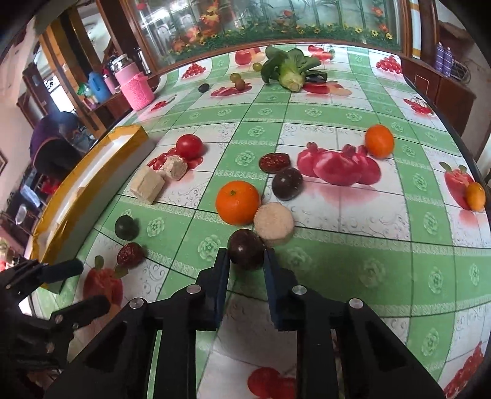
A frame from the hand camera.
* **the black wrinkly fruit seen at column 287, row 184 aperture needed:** 27 mm
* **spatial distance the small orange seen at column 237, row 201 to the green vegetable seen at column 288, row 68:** 273 mm
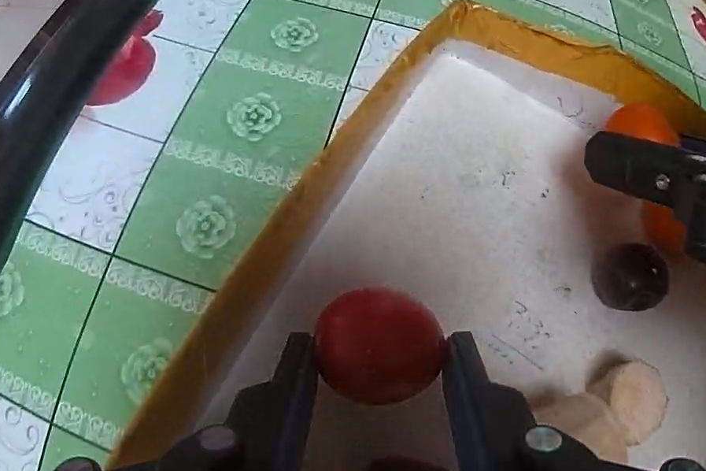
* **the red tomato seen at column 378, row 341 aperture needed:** 29 mm
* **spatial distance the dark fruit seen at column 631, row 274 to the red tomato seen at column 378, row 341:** 101 mm
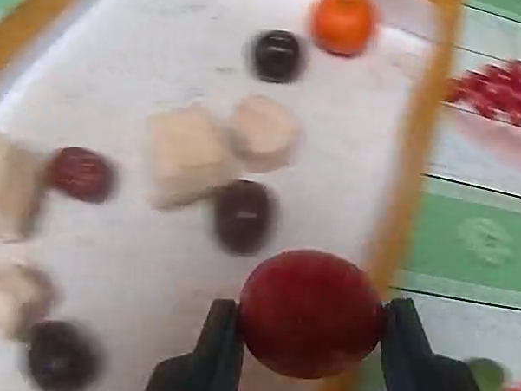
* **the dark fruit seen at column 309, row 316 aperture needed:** 31 mm
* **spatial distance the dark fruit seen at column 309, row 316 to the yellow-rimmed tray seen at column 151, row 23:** 209 mm
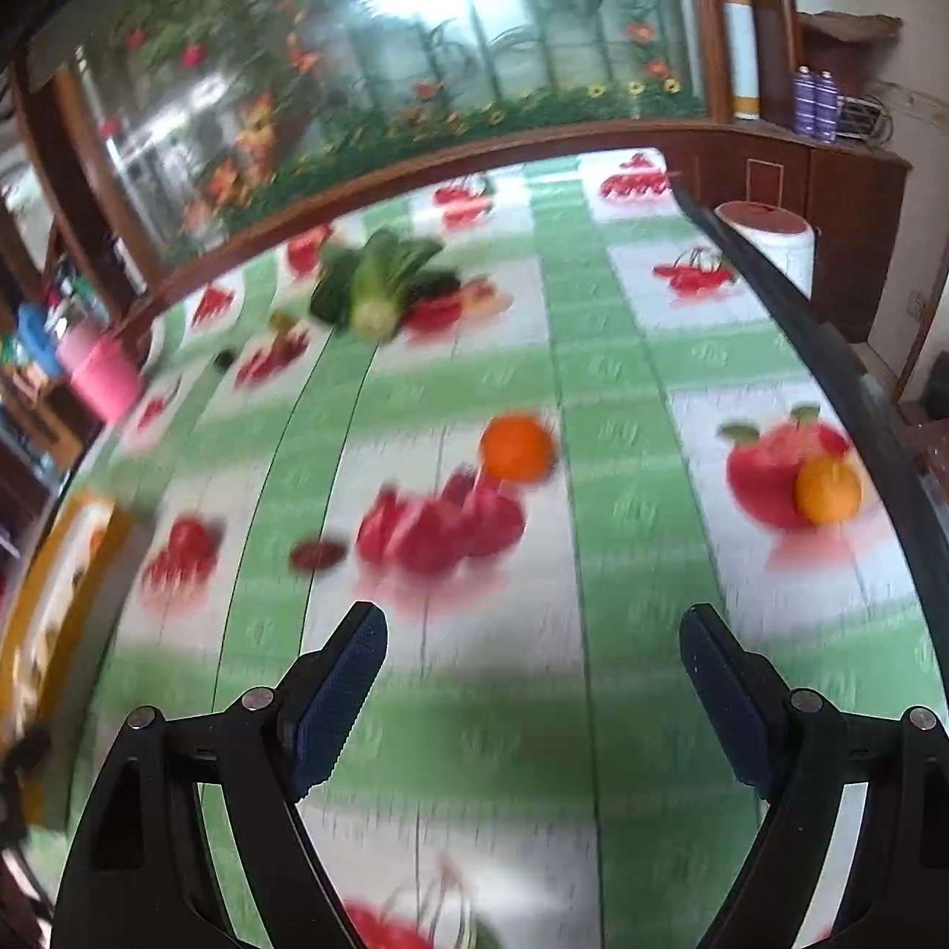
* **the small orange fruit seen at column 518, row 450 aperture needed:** 35 mm
